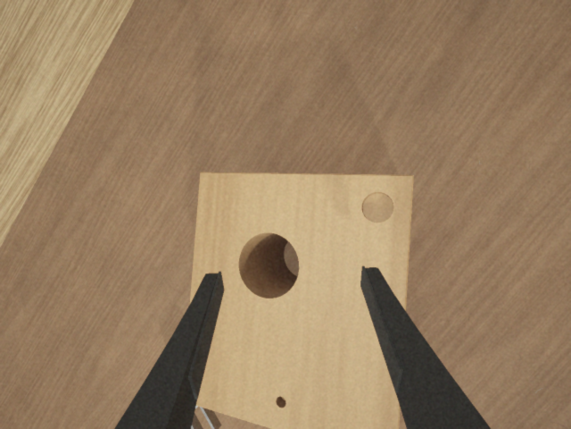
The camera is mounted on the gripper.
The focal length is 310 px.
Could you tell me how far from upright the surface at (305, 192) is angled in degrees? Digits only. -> 90
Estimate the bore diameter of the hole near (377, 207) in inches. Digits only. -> 0.4
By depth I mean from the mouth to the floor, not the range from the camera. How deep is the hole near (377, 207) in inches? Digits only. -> 0.2
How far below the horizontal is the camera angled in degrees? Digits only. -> 71
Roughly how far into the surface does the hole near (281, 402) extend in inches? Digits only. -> 0.2
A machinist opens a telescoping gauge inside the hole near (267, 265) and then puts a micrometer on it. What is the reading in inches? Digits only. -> 1.1
